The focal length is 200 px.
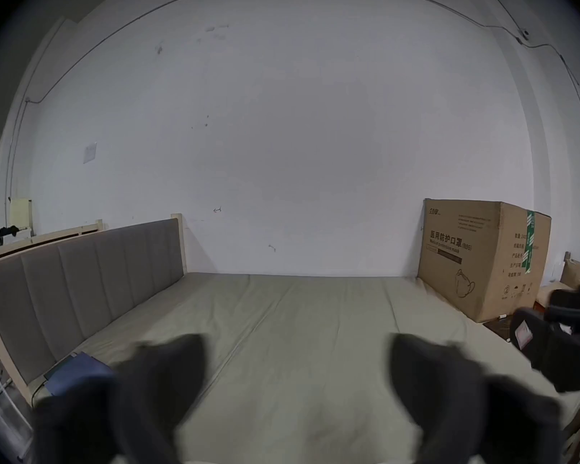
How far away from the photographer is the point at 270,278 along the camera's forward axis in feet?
3.666

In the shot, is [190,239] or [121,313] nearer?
[121,313]

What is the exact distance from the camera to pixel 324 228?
1.139m

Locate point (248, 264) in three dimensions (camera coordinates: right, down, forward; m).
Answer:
(-0.247, 0.192, 1.196)

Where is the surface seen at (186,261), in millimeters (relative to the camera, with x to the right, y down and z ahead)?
(-675, 179, 1220)

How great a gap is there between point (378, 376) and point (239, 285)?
0.791 metres

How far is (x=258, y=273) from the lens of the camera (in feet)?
3.952

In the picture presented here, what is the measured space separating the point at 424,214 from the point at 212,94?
1521 millimetres

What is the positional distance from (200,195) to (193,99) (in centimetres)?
66.5

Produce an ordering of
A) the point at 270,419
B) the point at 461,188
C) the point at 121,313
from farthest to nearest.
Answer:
the point at 461,188
the point at 121,313
the point at 270,419

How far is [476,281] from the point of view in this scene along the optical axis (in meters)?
0.596

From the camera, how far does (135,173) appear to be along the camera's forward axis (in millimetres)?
1169

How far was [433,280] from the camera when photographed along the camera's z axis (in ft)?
3.032

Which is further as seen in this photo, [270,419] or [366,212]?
[366,212]

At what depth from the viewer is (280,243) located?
1.167m

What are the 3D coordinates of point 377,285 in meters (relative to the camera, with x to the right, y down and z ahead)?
(0.467, 0.281, 1.000)

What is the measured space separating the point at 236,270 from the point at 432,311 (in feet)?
3.498

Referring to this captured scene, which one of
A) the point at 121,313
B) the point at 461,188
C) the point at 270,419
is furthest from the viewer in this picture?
the point at 461,188

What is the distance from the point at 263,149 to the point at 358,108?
608mm

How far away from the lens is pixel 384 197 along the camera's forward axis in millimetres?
1089

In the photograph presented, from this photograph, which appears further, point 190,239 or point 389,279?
point 190,239

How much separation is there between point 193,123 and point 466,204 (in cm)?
155.4

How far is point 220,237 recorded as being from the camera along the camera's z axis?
46.70 inches
